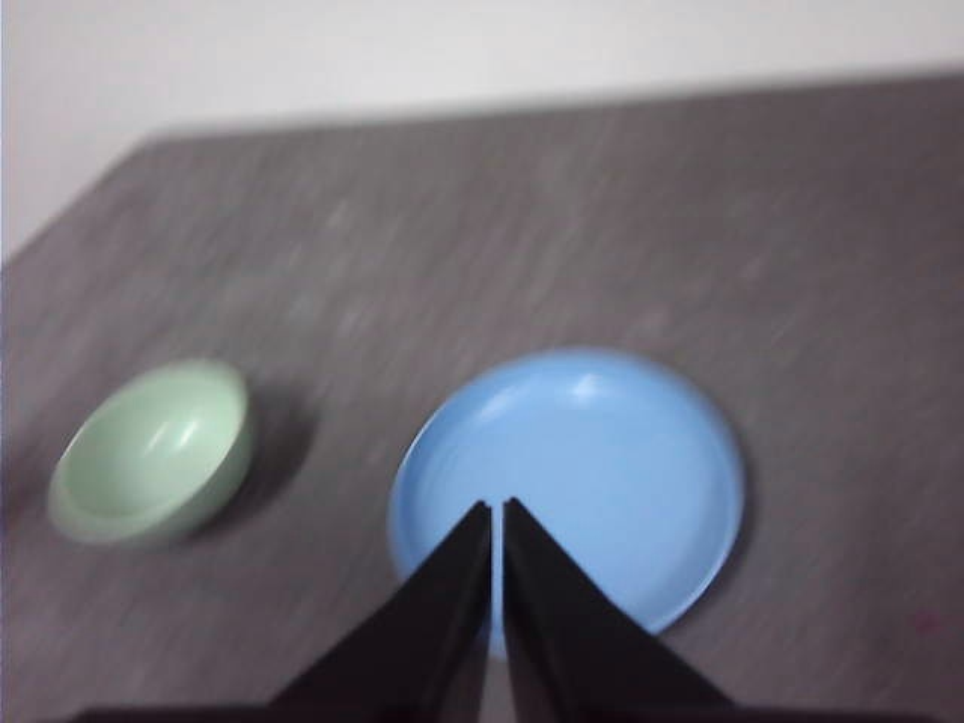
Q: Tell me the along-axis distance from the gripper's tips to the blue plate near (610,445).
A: 10.8 inches along the approach axis.
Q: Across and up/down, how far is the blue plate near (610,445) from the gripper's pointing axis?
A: Go 2.9 inches right and 5.2 inches down.
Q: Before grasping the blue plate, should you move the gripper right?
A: Yes
